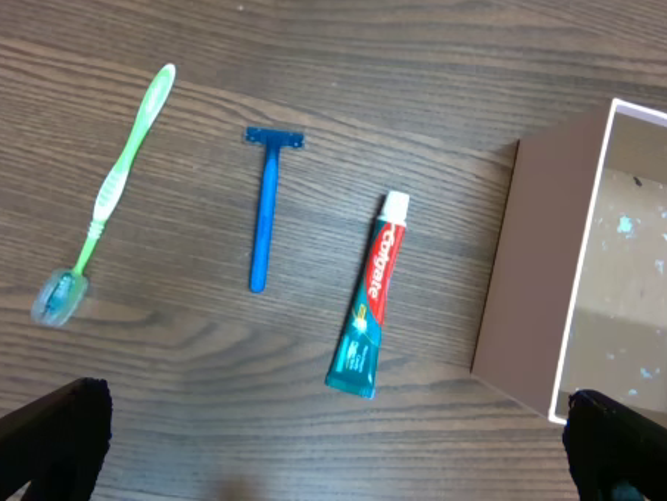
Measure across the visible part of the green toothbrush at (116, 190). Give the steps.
Actual size ≈ 17.8 cm
Endpoints: (46, 323), (173, 83)
Size in the image = √((173 − 46)² + (323 − 83)²) = 272 px
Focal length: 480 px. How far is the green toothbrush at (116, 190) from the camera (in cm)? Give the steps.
Distance from the camera = focal length × actual size ÷ size in the image = 480 × 17.8 ÷ 272 = 31.4 cm
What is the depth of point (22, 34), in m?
0.319
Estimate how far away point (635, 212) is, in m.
0.382
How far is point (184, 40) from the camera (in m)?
0.335
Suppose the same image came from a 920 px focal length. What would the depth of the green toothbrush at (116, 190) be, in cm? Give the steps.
Distance from the camera = focal length × actual size ÷ size in the image = 920 × 17.8 ÷ 272 = 60.2 cm
